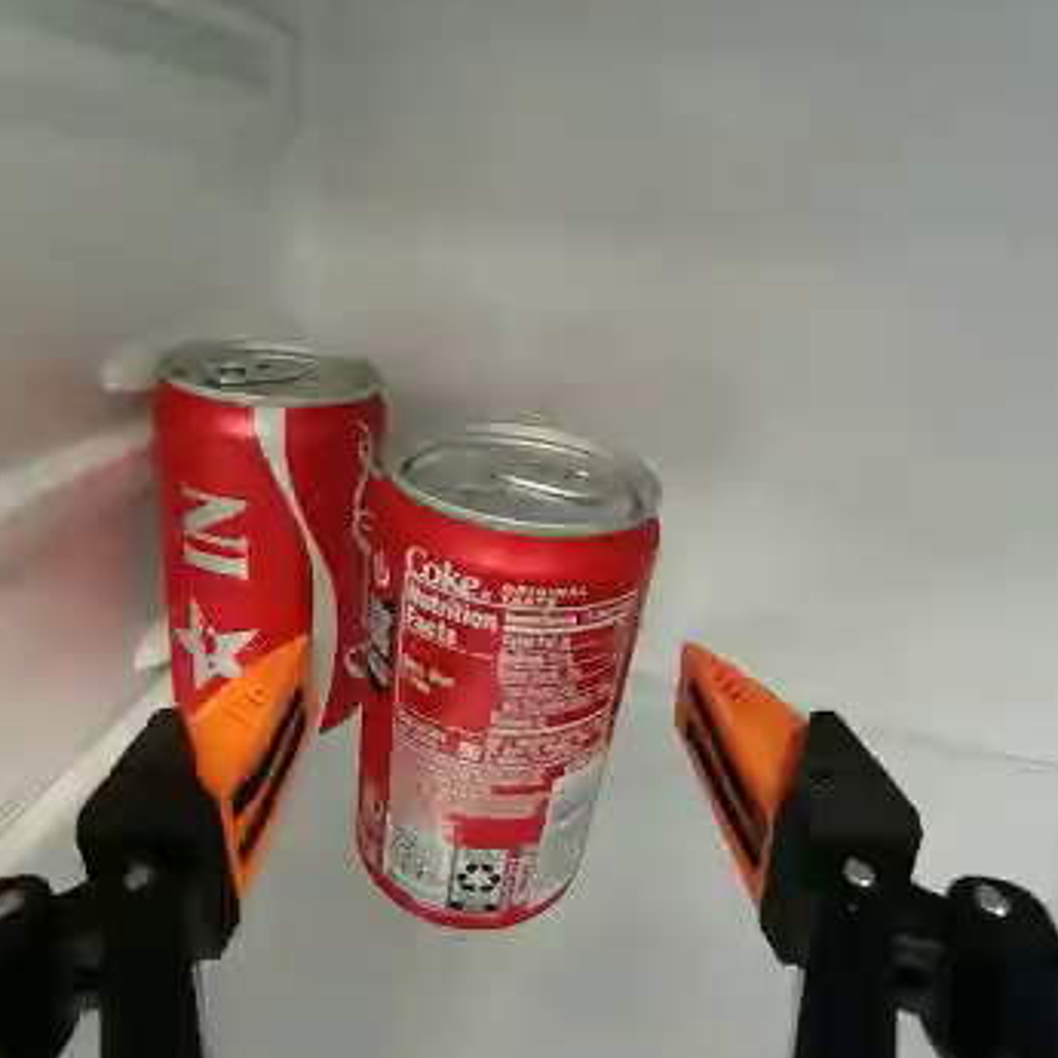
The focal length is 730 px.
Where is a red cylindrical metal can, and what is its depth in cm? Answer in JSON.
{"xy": [516, 529], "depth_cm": 12.8}
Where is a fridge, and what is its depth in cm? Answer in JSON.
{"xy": [927, 161], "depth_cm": 20.3}
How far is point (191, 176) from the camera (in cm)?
19.1
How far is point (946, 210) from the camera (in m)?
0.206
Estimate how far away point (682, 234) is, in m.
0.222
